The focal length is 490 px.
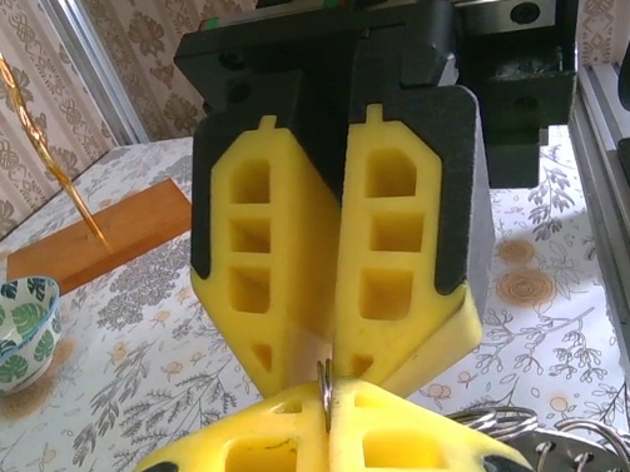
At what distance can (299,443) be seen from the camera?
0.230ft

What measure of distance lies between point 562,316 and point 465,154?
0.276 m

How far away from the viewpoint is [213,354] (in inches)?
14.97

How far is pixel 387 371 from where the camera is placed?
93mm

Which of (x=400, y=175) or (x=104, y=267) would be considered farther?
(x=104, y=267)

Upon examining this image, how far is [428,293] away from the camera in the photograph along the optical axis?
3.59 inches

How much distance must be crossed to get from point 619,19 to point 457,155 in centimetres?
62.7

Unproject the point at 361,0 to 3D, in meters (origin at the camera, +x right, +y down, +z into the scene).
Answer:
(0.011, -0.056, 0.115)

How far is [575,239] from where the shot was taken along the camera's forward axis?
37.3 cm

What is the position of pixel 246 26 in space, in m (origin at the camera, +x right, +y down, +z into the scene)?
(-0.017, -0.052, 0.121)

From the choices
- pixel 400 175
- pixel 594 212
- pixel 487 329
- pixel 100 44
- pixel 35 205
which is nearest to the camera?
pixel 400 175

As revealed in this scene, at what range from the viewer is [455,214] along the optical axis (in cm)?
9.1

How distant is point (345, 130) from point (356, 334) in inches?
2.52

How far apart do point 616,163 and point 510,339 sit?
0.231 m

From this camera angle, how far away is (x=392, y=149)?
0.319ft

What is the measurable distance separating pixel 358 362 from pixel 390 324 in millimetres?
10

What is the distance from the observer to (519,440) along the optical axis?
25.6 centimetres

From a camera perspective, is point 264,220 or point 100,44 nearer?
point 264,220

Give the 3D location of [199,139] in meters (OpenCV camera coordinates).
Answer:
(-0.028, -0.023, 0.118)

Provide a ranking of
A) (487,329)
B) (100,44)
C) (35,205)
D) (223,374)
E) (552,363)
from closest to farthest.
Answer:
(552,363) → (487,329) → (223,374) → (35,205) → (100,44)

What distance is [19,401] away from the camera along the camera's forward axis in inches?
15.61

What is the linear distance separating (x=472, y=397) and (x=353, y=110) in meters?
0.244

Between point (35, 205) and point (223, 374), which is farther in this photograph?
point (35, 205)
